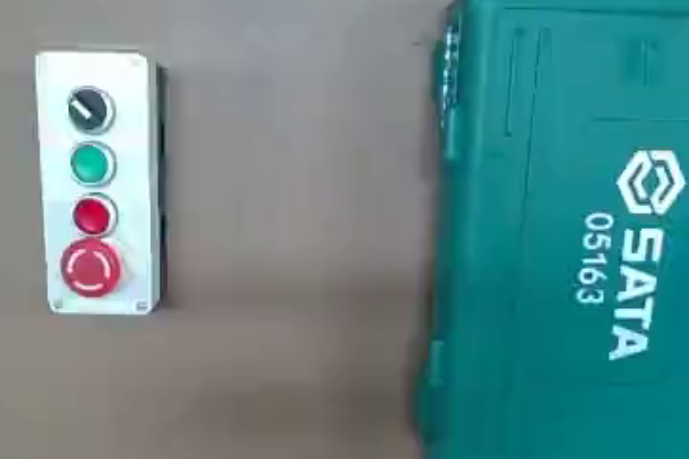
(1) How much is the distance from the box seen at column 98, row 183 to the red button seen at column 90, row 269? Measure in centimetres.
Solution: About 5.6 centimeters
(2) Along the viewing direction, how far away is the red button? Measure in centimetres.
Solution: About 47.9 centimeters
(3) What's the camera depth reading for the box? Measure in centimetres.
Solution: About 47.6 centimeters
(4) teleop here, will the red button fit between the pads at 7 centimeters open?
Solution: Yes
